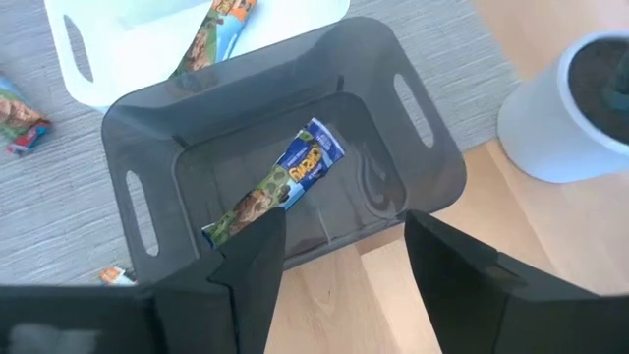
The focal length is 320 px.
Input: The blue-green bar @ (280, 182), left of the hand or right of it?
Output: left
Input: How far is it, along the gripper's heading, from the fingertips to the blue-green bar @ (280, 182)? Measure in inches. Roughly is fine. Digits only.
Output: 5
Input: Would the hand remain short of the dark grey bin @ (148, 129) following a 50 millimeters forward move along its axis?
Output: Yes.
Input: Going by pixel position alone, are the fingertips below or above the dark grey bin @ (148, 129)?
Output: Below.
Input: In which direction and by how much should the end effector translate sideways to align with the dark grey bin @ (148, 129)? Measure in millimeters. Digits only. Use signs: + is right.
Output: -123
